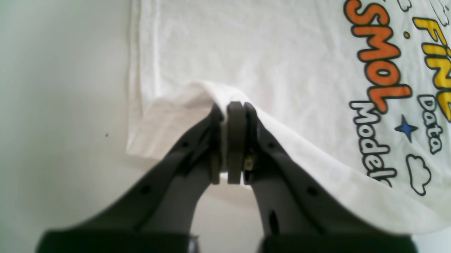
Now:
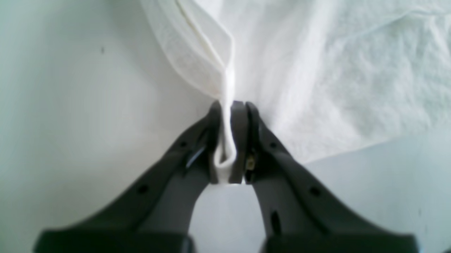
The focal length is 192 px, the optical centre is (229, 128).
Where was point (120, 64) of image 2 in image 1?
[113, 156]
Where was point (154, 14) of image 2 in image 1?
[147, 127]
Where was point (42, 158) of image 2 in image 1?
[31, 218]
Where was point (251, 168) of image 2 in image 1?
on the gripper
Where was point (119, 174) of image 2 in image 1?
hidden
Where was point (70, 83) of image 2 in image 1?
[69, 161]
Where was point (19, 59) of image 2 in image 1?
[26, 130]
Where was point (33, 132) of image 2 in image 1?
[27, 195]
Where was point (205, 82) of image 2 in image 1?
hidden
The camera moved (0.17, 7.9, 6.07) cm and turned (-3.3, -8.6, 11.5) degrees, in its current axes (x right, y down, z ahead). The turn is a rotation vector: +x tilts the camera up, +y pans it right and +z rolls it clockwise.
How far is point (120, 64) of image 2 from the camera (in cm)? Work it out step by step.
Same point in image 1: (113, 156)
Lens distortion: small
Without the rotation = (113, 156) rotated by (3.3, 8.6, -11.5) degrees = (156, 161)
Shift in y = 161 - 64 = 97 px
Pixels from centre = 161 - 128 = 33 px
Depth = (focal length × move down - pixels from centre × move ahead) / shift = (192 × 7.9 - 33 × 6.07) / 97 = (1516.8 - 200.31) / 97 = 1316.49 / 97 = 13.6 cm
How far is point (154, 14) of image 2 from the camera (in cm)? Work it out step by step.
Same point in image 1: (147, 127)
Lens distortion: small
Without the rotation = (147, 127) rotated by (3.3, 8.6, -11.5) degrees = (179, 129)
Shift in y = 129 - 14 = 115 px
Pixels from centre = 129 - 128 = 1 px
Depth = (focal length × move down - pixels from centre × move ahead) / shift = (192 × 7.9 - 1 × 6.07) / 115 = (1516.8 - 6.07) / 115 = 1510.73 / 115 = 13.1 cm
